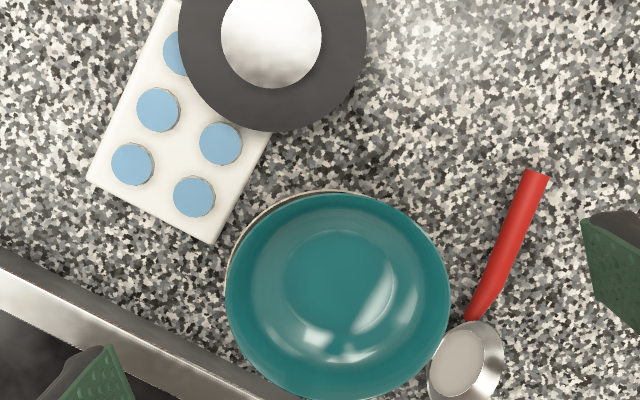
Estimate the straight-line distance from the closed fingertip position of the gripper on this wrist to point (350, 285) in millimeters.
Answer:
334

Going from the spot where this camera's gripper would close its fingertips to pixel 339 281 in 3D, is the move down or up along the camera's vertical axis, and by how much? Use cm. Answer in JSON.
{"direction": "down", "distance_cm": 3.6}

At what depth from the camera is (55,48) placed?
1.616 feet

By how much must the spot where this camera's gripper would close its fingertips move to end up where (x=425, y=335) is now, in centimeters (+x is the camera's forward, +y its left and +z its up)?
(30.8, -8.0, -7.8)

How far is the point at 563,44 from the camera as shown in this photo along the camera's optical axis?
0.476 meters

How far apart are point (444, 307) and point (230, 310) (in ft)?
0.564

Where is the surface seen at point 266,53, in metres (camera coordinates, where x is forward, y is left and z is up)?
(0.456, 0.043, 0.117)

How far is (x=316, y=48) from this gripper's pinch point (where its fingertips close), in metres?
0.326

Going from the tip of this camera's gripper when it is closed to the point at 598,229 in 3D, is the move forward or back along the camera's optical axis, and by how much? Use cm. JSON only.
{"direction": "back", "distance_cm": 2.0}

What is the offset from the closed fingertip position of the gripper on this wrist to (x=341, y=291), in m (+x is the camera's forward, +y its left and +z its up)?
(0.333, -0.011, -0.045)

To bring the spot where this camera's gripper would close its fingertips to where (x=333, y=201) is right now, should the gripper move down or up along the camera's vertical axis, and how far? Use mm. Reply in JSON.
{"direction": "up", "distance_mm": 34}

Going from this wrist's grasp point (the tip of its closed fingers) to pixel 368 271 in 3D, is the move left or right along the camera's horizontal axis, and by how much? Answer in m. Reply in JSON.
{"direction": "right", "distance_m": 0.034}

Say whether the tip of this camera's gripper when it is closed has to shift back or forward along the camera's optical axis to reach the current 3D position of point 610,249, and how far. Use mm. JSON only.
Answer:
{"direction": "back", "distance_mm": 27}

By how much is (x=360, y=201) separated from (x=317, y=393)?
0.168 meters

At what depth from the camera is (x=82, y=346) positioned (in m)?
0.523

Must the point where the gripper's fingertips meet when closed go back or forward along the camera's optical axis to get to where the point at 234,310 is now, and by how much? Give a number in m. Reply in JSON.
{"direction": "forward", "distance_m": 0.301}

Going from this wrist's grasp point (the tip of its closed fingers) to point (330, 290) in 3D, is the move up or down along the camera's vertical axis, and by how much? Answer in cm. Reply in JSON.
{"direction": "down", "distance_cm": 4.4}

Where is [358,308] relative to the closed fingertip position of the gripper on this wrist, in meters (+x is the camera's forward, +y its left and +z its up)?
(0.336, -0.026, -0.060)

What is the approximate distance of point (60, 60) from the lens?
0.495 meters

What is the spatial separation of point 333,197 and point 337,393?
17.0 centimetres
